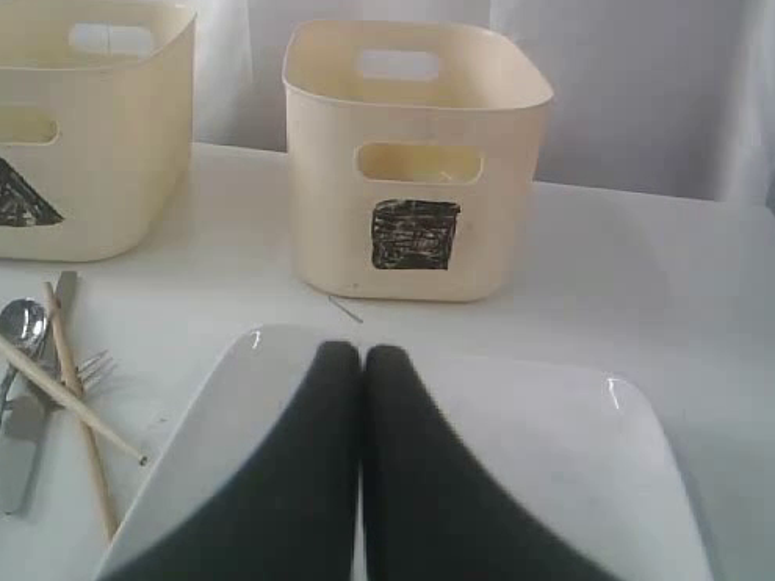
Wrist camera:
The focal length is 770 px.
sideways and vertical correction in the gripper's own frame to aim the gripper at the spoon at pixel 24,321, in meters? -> left by 0.211m, down by 0.181m
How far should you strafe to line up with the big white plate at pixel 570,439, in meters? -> right by 0.117m
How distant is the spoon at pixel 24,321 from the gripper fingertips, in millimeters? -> 436mm
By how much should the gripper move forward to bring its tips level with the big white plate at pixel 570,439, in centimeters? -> 24.3cm
